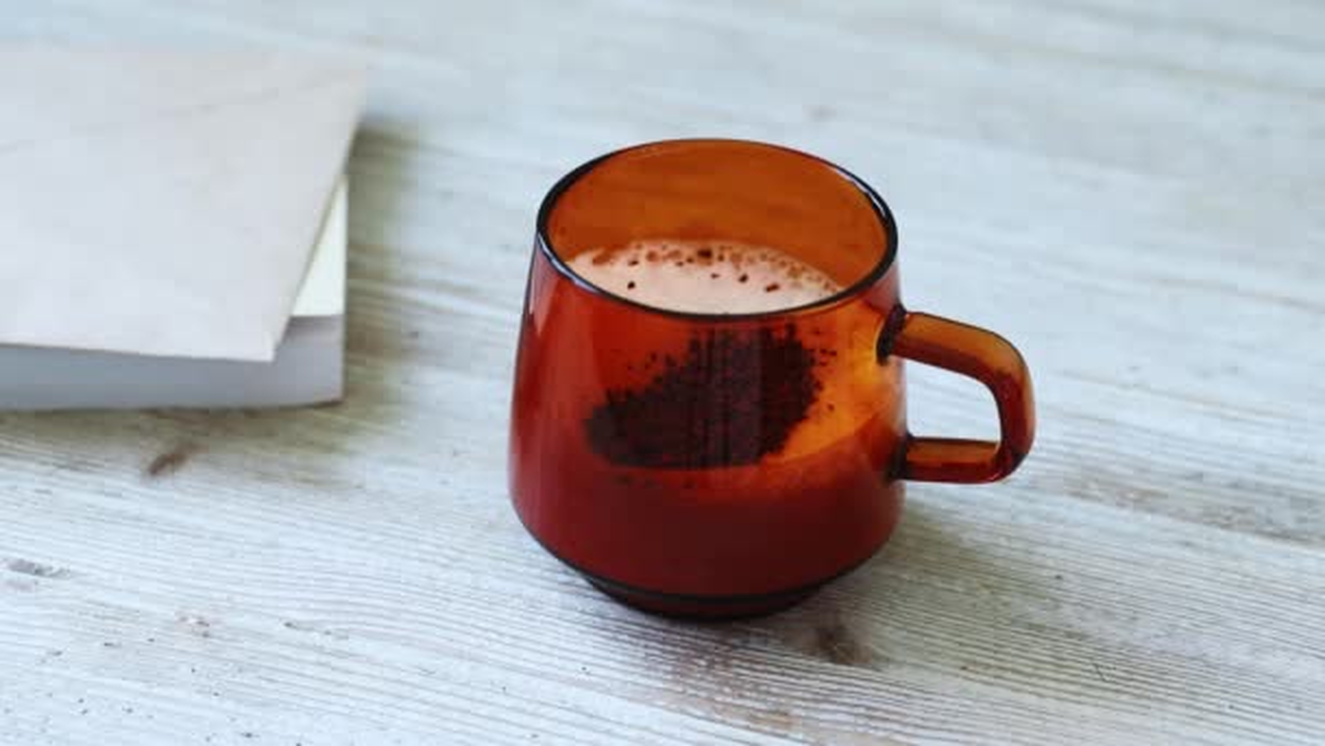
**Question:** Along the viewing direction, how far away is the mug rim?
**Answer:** 50.8 cm, roughly.

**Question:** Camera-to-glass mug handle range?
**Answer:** Around 53.0 cm.

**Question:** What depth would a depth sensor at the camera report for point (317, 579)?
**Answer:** Close to 57.6 cm.

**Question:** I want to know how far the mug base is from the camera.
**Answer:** The mug base sits about 54.2 cm away.

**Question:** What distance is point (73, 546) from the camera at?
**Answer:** Maybe 58.2 cm.

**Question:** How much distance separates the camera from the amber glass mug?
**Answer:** 51.5 cm, roughly.

